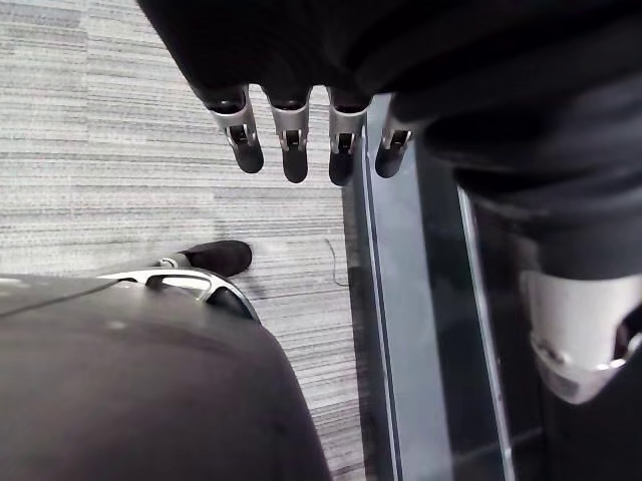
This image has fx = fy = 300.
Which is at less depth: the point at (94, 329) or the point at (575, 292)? the point at (575, 292)
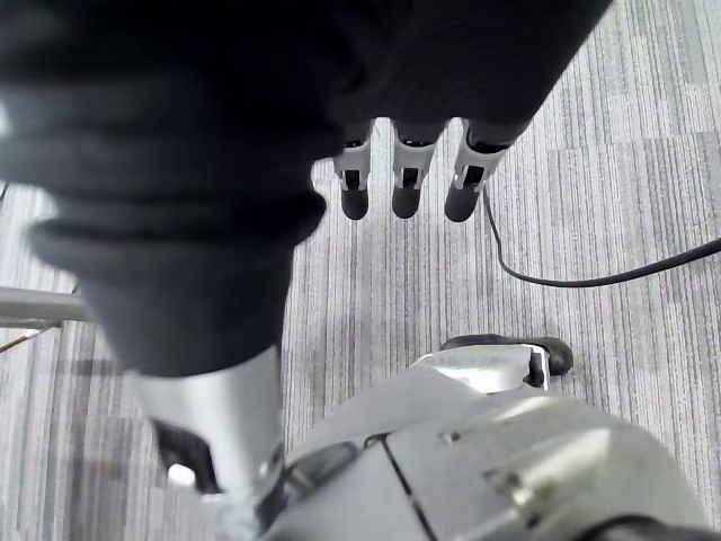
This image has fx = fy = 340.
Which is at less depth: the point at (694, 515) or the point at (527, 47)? the point at (527, 47)
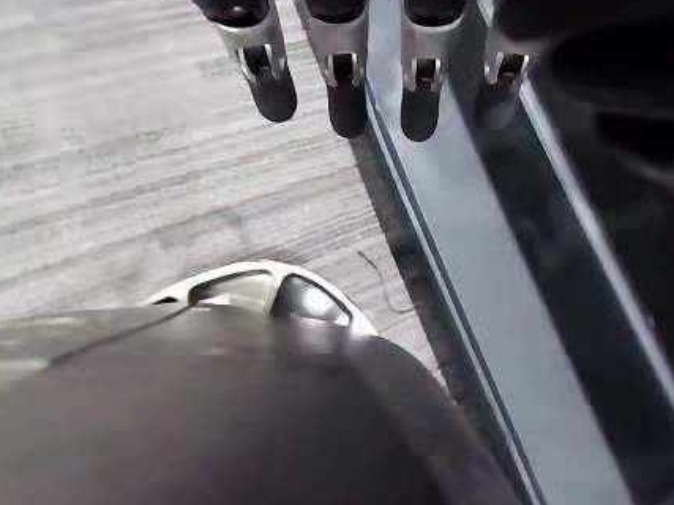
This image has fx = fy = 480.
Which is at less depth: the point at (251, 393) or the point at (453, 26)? the point at (453, 26)
